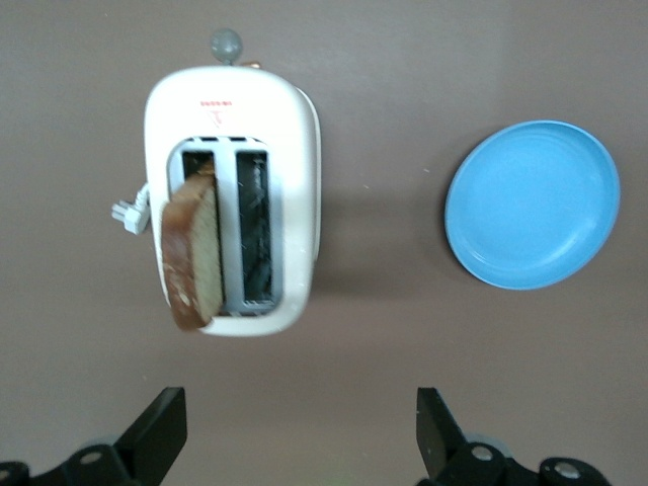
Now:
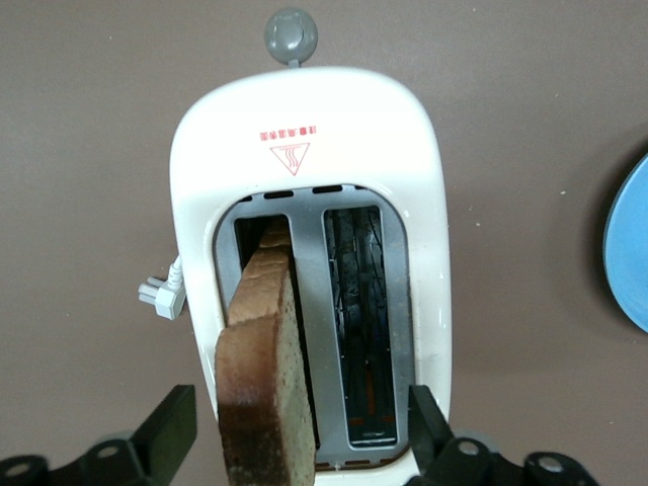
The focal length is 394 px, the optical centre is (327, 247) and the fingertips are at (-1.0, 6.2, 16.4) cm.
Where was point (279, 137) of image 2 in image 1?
[211, 105]
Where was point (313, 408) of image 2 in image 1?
[223, 274]
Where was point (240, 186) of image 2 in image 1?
[186, 131]
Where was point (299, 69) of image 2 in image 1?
[228, 66]
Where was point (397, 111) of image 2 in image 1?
[280, 98]
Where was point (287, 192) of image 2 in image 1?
[214, 138]
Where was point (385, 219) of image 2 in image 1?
[270, 160]
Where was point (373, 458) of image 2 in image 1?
[257, 310]
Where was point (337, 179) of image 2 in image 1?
[243, 133]
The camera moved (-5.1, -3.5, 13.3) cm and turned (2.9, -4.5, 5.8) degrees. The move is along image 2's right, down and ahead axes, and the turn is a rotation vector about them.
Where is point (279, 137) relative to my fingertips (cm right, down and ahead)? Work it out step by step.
In image 1: (211, 105)
Lens distortion: small
With the camera's turn undone = (211, 105) rotated by (-2.9, 4.5, -5.8) degrees = (233, 140)
Shift in x = 233 − 279 = -46 px
Pixels from centre = 233 − 327 = -94 px
Depth = (focal length × move right − pixels from centre × move ahead) ÷ shift = (394 × (-5.1) − (-94) × 13.3) ÷ (-46) = (-2009.4 − (-1250.2)) ÷ (-46) = -759.2 ÷ (-46) = 16.5 cm
Right of the camera = (x − centre x) × depth ÷ focal length = (279 − 327) × 16.5 ÷ 394 = -2.0 cm
Down from the camera = (y − centre y) × depth ÷ focal length = (137 − 247) × 16.5 ÷ 394 = -4.6 cm
From the fingertips = (right, down, depth) − fingertips = (-2.0, -4.6, 16.5) − (-1.0, 6.2, 16.4) = (-1.0, -10.8, 0.1) cm
Is that point where the fingertips would close? no
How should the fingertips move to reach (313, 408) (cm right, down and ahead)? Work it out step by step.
In image 1: (223, 274)
Lens distortion: small
With the camera's turn undone = (223, 274) rotated by (-2.9, 4.5, -5.8) degrees = (259, 302)
Shift in y = 302 − 408 = -106 px
Pixels from centre = 302 − 247 = 55 px
Depth = (focal length × move down − pixels from centre × move ahead) ÷ shift = (394 × (-3.5) − 55 × 13.3) ÷ (-106) = (-1379 − 731.5) ÷ (-106) = -2110.5 ÷ (-106) = 19.9 cm
Right of the camera = (x − centre x) × depth ÷ focal length = (313 − 327) × 19.9 ÷ 394 = -0.7 cm
Down from the camera = (y − centre y) × depth ÷ focal length = (408 − 247) × 19.9 ÷ 394 = 8.1 cm
From the fingertips = (right, down, depth) − fingertips = (-0.7, 8.1, 19.9) − (-1.0, 6.2, 16.4) = (0.3, 1.9, 3.5) cm
Is that point where the fingertips would close? no
